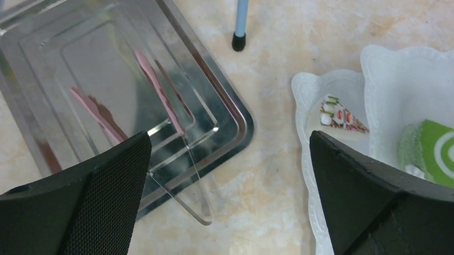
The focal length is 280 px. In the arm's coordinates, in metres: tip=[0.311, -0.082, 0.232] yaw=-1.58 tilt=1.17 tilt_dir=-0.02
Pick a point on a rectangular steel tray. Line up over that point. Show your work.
Rectangular steel tray: at (58, 43)
Spot straight below the gripper: (226, 167)
Offset right in the picture ≈ -0.241 m
Offset up in the picture ≈ 0.169 m
Picture right, in the arm's axes = (cos(yaw), sin(yaw)) = (cos(-1.58), sin(-1.58)) = (-0.009, -1.000)
Picture up, in the arm's axes = (-sin(yaw), cos(yaw)) = (1.000, -0.009)
Move = offset right × picture right + offset up × picture up = -0.241 × (-0.009, -1.000) + 0.169 × (1.000, -0.009) = (0.171, 0.239) m
Target = tip + move = (0.311, -0.082) + (0.171, 0.239) = (0.482, 0.157) m
Length of the move = √(0.171² + 0.239²) = 0.294 m
Already lined up (within 0.02 m)? 0.294 ≥ 0.02, so no
